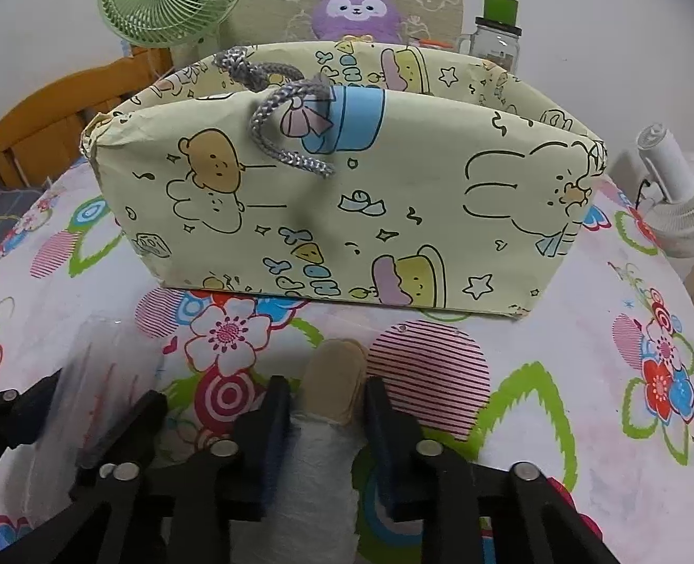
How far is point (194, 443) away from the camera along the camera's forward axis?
10.7 cm

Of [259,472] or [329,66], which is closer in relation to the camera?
[259,472]

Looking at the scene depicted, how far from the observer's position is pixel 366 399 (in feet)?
0.36

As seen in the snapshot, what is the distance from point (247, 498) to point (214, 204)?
95 mm

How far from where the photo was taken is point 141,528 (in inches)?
1.77

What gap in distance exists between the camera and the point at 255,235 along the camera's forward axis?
118 millimetres

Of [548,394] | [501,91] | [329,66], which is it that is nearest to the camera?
[548,394]

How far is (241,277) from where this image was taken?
0.458 feet

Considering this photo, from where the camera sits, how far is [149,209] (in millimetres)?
107

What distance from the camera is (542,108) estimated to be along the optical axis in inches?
4.43

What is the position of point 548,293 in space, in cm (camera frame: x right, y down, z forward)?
(11.7, 0.4, 16.2)

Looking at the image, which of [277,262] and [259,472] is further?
[277,262]

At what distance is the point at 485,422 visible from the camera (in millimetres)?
116

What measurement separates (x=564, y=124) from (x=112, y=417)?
22.5 centimetres

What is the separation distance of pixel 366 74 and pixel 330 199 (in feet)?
0.48

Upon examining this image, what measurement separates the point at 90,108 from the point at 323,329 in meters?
0.83

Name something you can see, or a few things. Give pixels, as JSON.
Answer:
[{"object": "white fan", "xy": [686, 208]}]

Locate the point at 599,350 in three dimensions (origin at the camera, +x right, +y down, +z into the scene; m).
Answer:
(0.141, 0.035, 0.137)
